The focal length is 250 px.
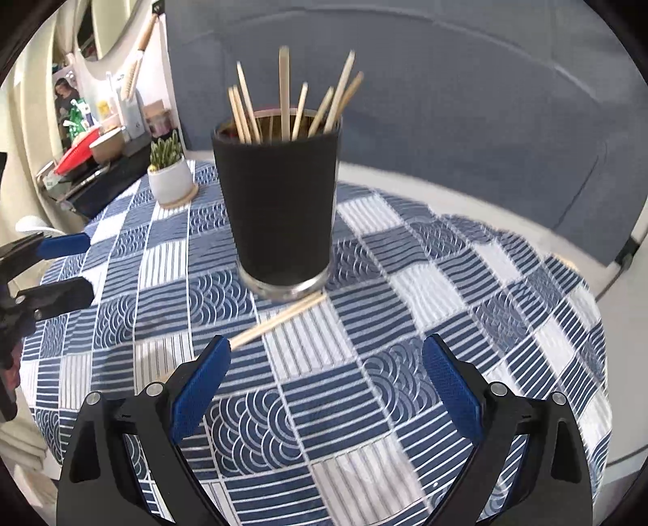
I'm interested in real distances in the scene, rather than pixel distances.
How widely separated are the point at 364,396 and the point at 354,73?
0.46 m

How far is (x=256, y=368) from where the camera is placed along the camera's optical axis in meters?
0.21

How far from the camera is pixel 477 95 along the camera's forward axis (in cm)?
26.7

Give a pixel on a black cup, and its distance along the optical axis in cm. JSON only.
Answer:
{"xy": [279, 210], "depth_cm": 18.6}

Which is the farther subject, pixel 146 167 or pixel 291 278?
pixel 146 167

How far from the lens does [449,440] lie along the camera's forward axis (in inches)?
6.30

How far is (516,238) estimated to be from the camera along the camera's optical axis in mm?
333

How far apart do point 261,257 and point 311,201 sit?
0.07 metres

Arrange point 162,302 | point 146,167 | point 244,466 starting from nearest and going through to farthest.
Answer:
point 244,466
point 162,302
point 146,167

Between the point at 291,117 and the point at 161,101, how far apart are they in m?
0.55

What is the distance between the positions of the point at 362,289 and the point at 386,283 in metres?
0.03

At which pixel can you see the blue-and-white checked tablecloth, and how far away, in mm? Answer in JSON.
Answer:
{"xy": [465, 323], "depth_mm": 240}

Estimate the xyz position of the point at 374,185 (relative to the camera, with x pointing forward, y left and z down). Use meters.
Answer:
(0.413, -0.089, -0.146)

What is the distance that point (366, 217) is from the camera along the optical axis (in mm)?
354

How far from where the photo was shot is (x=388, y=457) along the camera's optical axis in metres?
0.15

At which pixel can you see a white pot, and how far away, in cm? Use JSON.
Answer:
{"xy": [170, 178], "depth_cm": 33.0}

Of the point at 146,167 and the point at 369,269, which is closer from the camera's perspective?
the point at 369,269

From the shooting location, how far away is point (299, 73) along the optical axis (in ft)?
1.14

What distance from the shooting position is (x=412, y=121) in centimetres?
35.3

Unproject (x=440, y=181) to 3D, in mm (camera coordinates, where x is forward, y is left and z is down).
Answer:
(412, -221, -166)
